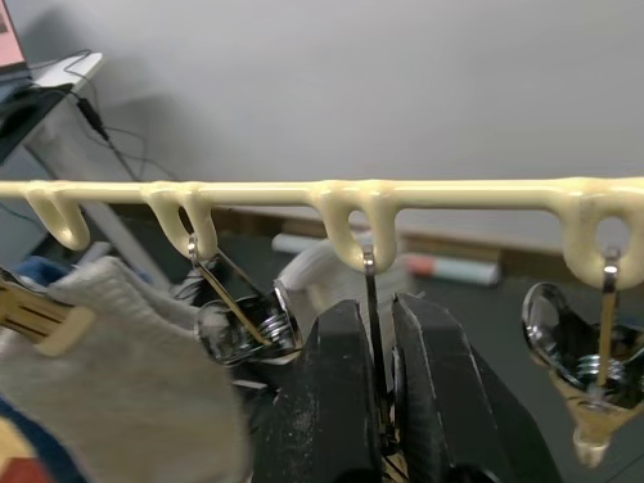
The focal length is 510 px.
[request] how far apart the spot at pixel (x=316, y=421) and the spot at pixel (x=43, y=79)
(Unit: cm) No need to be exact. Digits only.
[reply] 119
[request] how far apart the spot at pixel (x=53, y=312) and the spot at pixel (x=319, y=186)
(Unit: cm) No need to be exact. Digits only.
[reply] 13
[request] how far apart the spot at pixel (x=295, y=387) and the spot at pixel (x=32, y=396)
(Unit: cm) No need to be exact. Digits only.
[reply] 16
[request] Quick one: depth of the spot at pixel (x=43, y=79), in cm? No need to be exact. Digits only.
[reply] 104
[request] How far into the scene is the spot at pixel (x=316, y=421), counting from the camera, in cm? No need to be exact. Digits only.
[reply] 6
